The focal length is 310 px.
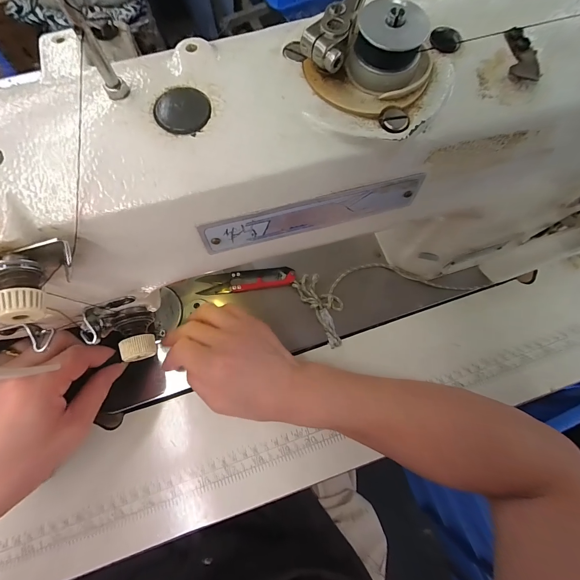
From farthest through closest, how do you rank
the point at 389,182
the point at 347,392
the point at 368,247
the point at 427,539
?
the point at 427,539 > the point at 368,247 > the point at 347,392 > the point at 389,182

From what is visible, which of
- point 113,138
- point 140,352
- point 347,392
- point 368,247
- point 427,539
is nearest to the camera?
point 113,138

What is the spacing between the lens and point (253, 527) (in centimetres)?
40.5

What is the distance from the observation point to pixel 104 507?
273mm

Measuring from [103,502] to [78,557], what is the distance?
0.147 feet

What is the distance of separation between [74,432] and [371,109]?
0.276 m

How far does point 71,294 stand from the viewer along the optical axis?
5.79 inches

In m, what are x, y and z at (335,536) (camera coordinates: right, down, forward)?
(0.058, 0.315, 0.391)

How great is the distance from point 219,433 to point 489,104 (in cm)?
31.0

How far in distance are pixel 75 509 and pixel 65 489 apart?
1.9cm

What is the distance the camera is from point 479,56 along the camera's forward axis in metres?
0.129

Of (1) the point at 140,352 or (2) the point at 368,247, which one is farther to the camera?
(2) the point at 368,247

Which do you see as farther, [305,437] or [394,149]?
[305,437]

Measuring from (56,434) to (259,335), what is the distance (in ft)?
0.519

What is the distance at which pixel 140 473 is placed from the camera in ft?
0.921

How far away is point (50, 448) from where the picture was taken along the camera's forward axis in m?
0.208

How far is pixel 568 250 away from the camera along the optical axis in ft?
0.878

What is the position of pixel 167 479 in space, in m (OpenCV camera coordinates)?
(-0.112, 0.173, 0.279)

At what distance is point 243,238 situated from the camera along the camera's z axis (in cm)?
14.4

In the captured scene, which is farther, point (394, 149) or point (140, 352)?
point (140, 352)

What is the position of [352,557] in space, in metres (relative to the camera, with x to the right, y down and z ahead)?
(0.078, 0.337, 0.385)

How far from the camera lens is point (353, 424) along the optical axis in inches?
9.90
